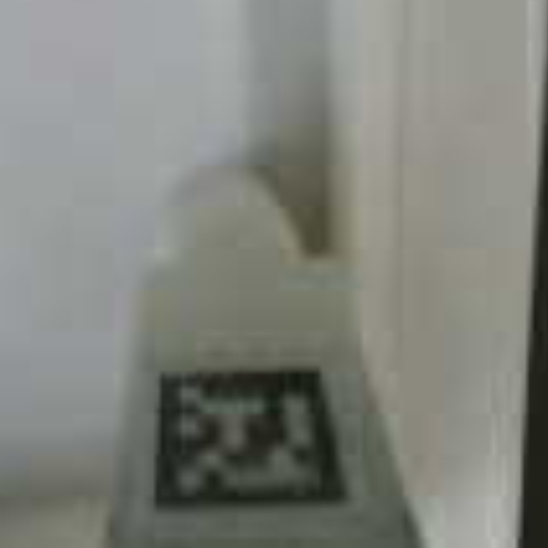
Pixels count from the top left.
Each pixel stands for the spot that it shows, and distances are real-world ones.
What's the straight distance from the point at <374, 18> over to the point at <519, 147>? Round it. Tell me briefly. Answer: Roughly 1 inch in a straight line.
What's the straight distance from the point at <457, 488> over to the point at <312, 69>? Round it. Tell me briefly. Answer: Roughly 2 inches in a straight line.
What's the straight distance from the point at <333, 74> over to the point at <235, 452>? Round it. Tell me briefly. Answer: Roughly 3 inches in a straight line.
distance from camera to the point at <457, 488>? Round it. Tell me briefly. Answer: It's 5 inches away.
